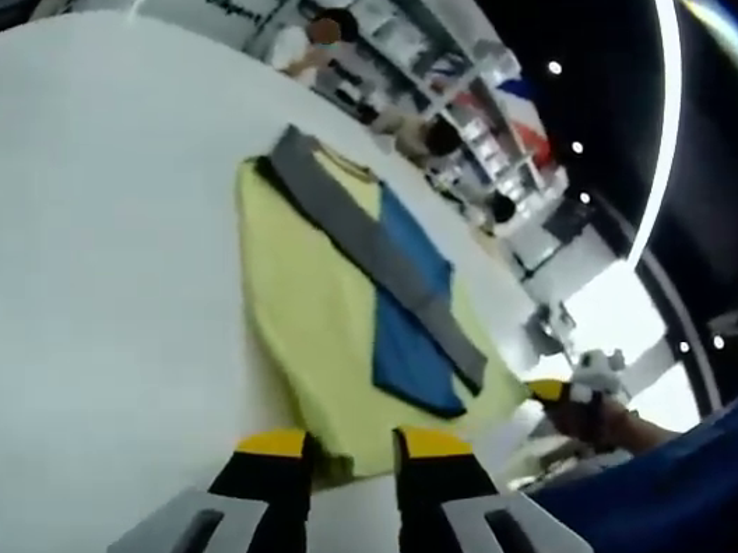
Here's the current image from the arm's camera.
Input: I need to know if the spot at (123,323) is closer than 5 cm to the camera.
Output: no
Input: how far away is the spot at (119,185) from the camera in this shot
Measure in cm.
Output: 12.4 cm
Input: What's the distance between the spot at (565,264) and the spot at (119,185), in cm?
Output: 617.1 cm
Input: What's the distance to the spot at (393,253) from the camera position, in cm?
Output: 34.1 cm
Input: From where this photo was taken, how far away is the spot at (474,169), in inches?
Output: 150.5 in
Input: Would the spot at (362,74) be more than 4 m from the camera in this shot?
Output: no
